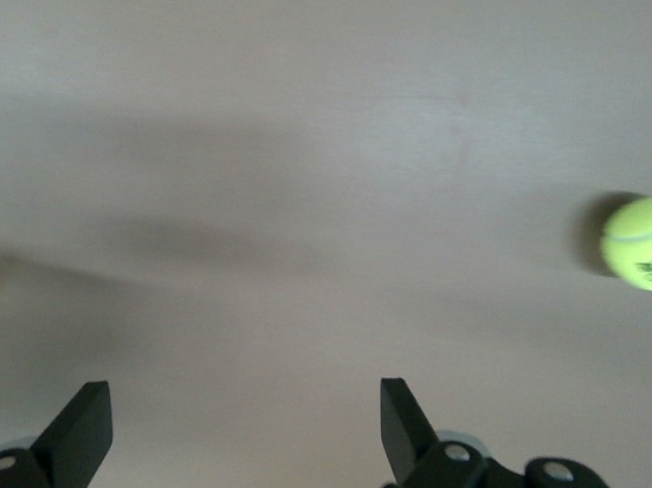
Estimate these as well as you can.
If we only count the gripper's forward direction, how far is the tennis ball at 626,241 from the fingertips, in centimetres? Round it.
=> It's 16 cm.
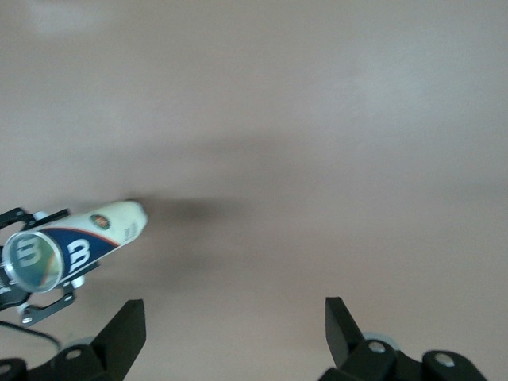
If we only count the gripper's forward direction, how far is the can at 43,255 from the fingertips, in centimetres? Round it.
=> It's 22 cm.
